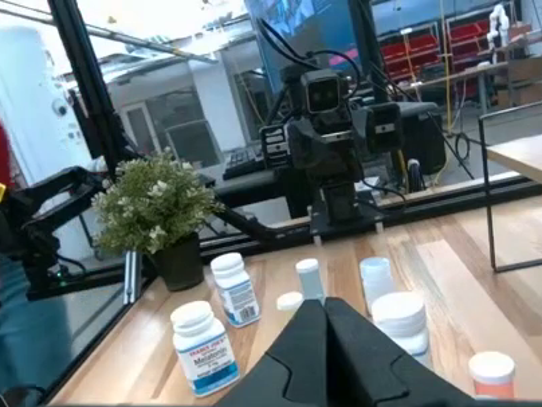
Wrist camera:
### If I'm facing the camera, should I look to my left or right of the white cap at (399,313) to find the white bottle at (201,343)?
right

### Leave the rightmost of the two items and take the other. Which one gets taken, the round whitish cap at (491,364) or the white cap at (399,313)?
the white cap

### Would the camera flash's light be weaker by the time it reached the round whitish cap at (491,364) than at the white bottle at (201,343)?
no

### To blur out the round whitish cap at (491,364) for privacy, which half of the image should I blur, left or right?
right

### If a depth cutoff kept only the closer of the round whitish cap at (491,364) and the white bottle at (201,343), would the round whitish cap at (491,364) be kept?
yes

